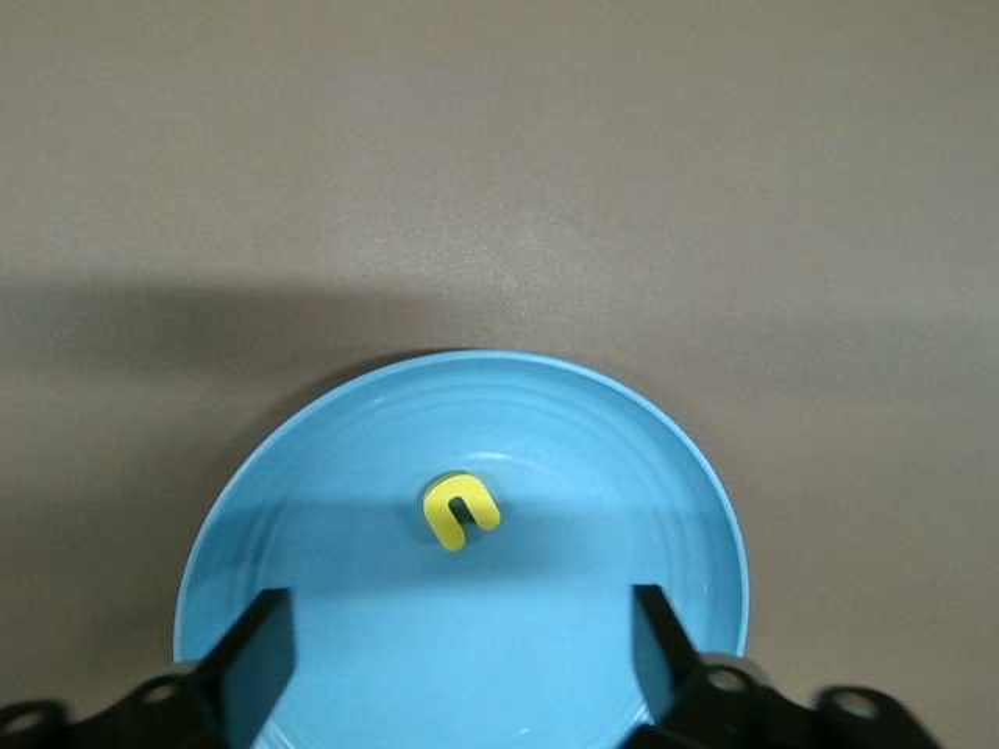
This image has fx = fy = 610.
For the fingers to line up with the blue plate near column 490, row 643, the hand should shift 7 mm right.
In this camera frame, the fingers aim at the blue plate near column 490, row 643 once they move down.
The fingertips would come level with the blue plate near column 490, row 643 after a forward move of 58 mm.
